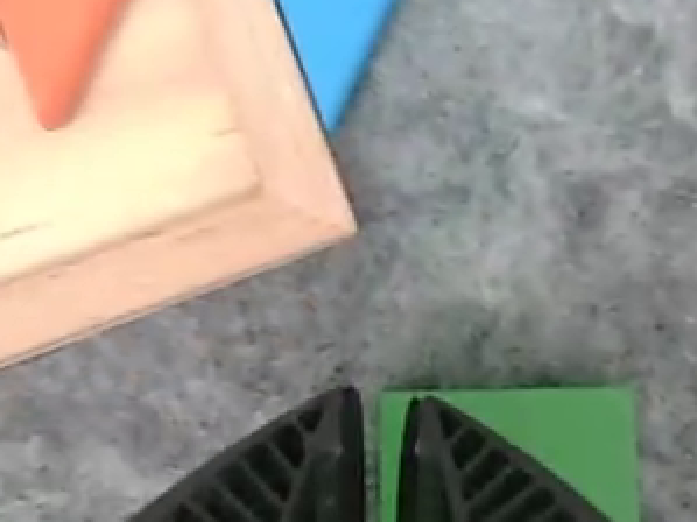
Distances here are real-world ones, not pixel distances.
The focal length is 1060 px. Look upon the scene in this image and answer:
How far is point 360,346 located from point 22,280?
0.156ft

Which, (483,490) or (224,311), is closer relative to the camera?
(483,490)

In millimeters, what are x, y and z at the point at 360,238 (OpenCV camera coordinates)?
(2, -3, 155)

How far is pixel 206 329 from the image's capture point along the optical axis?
6.04 inches

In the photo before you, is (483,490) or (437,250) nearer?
(483,490)

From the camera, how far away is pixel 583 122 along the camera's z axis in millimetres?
157

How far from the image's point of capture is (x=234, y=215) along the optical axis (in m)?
0.151

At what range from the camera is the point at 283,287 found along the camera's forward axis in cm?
15.4

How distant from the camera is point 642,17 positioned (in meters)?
0.158

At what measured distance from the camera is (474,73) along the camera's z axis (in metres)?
0.157

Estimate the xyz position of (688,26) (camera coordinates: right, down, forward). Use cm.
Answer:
(5.2, -3.6, 15.8)

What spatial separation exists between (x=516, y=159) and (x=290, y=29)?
0.038 meters

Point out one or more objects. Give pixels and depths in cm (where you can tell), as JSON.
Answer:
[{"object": "green square", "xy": [560, 455]}, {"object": "square wooden tray", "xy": [26, 315], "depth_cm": 14.7}]

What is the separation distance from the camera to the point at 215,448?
5.98 inches

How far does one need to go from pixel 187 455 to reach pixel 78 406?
0.017 metres

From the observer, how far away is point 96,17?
14.8 cm
